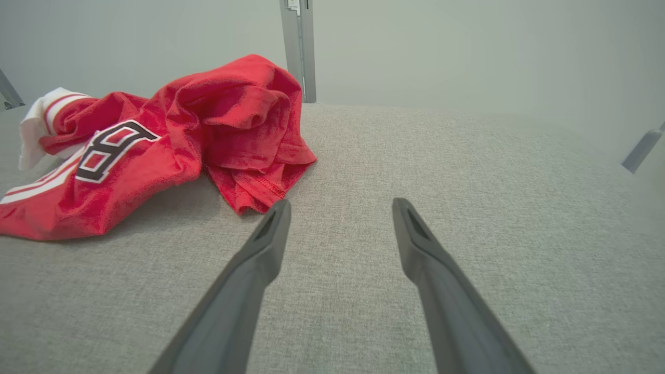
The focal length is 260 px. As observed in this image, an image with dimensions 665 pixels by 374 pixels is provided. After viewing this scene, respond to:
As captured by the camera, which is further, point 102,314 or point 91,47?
point 91,47

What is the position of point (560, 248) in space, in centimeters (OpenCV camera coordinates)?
(17.8, 4.8, 19.4)

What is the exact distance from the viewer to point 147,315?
15.5 centimetres

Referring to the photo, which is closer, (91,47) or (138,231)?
(138,231)

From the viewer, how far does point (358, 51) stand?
642 mm

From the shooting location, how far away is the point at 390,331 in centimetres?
15.1

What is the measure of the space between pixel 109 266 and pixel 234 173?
11.0 centimetres

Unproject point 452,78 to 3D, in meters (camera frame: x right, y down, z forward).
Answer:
(0.305, -0.276, 0.646)

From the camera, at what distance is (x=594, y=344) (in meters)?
0.144

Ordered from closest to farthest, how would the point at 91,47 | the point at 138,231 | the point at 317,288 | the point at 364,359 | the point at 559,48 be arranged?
the point at 364,359 < the point at 317,288 < the point at 138,231 < the point at 559,48 < the point at 91,47

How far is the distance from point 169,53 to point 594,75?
42.76 inches

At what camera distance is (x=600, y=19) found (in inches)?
20.39

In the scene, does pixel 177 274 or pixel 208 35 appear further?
pixel 208 35

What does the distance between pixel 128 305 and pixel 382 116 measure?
0.345m

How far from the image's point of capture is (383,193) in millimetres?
235

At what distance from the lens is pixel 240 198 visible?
201 millimetres

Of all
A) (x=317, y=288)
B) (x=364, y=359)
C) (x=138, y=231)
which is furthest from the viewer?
(x=138, y=231)

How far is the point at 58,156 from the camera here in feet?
0.844

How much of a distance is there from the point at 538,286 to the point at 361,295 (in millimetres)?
122

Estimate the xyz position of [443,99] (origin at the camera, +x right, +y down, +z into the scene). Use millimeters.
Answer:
(298, -233, 683)

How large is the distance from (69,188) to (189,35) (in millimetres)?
629

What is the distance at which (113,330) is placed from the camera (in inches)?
5.88

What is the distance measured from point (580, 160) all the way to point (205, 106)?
0.401 m
